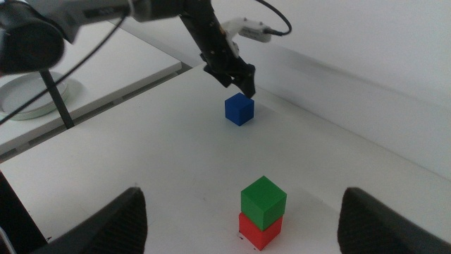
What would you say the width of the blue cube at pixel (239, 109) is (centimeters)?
6.9
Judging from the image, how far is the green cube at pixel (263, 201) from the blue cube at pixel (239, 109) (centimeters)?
30.5
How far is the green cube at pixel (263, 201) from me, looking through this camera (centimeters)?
46.4
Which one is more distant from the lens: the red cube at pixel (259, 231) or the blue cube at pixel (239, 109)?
blue cube
